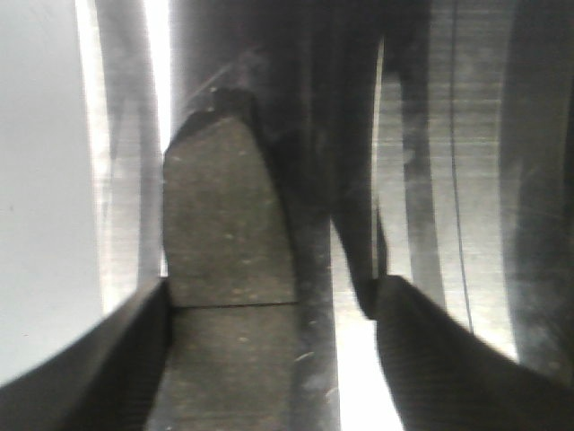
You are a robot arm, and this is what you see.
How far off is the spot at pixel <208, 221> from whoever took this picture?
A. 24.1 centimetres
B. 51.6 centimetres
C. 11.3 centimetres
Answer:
C
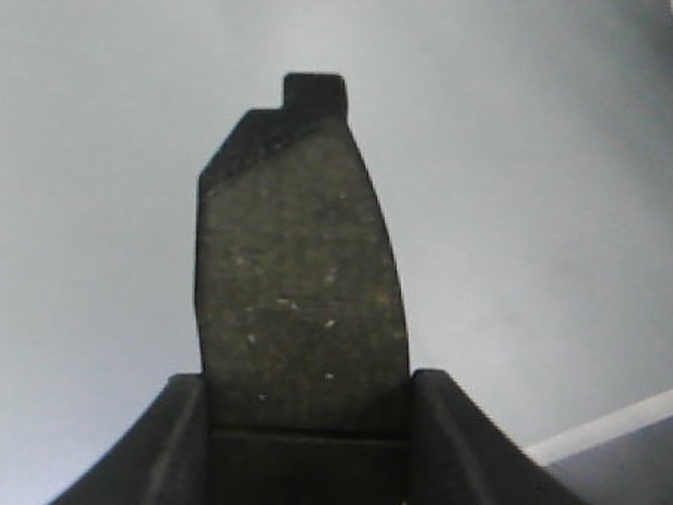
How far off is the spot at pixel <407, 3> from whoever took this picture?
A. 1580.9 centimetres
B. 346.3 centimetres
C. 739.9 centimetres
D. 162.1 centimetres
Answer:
D
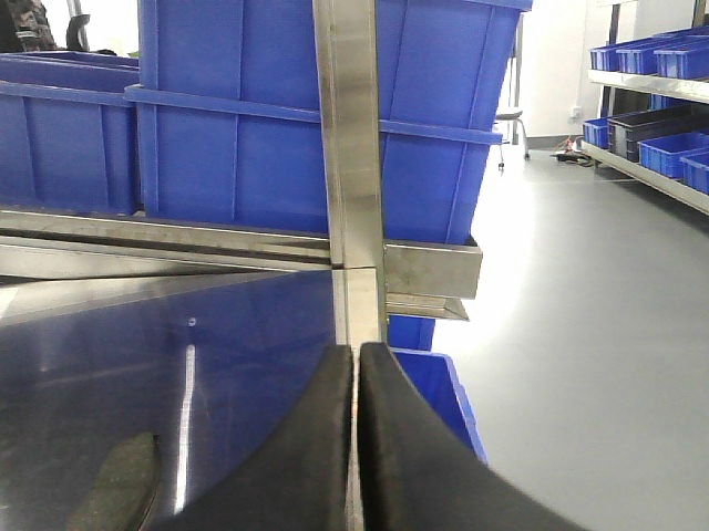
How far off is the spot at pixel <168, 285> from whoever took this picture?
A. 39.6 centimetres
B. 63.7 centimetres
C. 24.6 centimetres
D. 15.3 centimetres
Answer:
B
